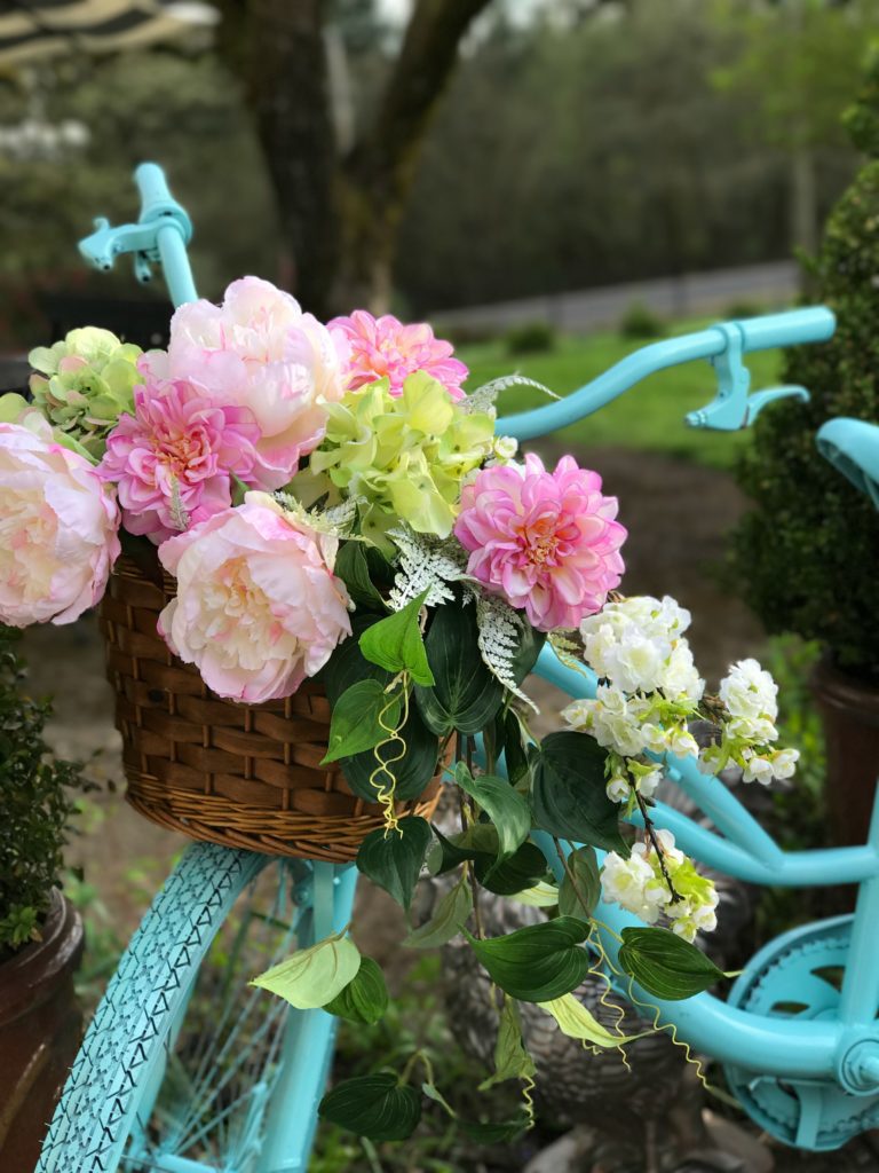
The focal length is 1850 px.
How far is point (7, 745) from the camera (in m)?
1.685
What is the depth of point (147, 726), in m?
1.516
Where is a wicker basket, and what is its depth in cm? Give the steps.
Position in the image: (224, 745)
Endpoints: (102, 630), (353, 858)
Span in pixels = √((353 − 102)² + (858 − 630)²) = 339 px
Physical span ≈ 27.3 cm
Distance from the camera = focal length × physical span ÷ span in pixels = 1850 × 27.3 ÷ 339 = 149.0 cm
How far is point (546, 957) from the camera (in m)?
1.423
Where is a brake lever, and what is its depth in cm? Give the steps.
Position in the image: (736, 388)
Endpoints: (730, 431), (739, 328)
Span in pixels = √((739 − 730)² + (431 − 328)²) = 103 px
Physical span ≈ 10.2 cm
Distance from the camera = focal length × physical span ÷ span in pixels = 1850 × 10.2 ÷ 103 = 183.2 cm
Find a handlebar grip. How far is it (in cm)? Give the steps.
Position in the image: (788, 329)
Endpoints: (742, 336), (834, 322)
Span in pixels = √((834 − 742)² + (336 − 322)²) = 93 px
Physical span ≈ 9.5 cm
Distance from the camera = focal length × physical span ÷ span in pixels = 1850 × 9.5 ÷ 93 = 189.0 cm
